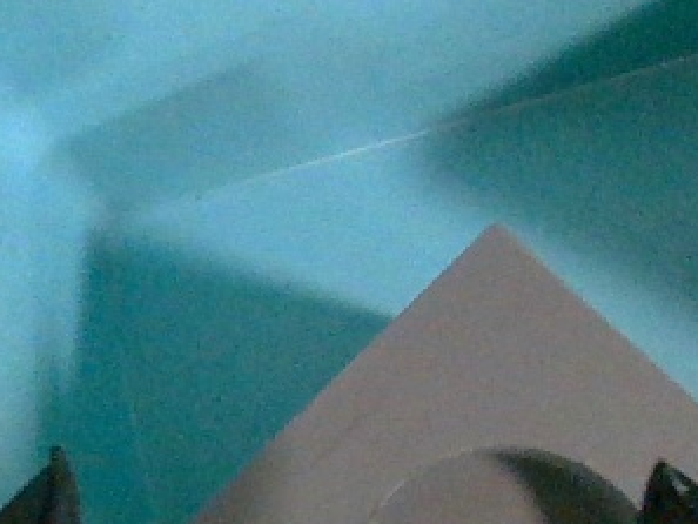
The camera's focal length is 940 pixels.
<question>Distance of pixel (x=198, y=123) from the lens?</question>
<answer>Roughly 0.226 m from the viewpoint.</answer>
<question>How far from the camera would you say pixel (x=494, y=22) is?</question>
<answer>Roughly 0.227 m from the viewpoint.</answer>
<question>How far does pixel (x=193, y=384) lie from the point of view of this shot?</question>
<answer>0.240 m or so.</answer>
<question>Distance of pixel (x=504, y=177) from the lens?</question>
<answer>The camera is 0.261 m from pixel (x=504, y=177).</answer>
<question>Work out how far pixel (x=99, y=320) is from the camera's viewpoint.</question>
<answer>Maybe 0.233 m.</answer>
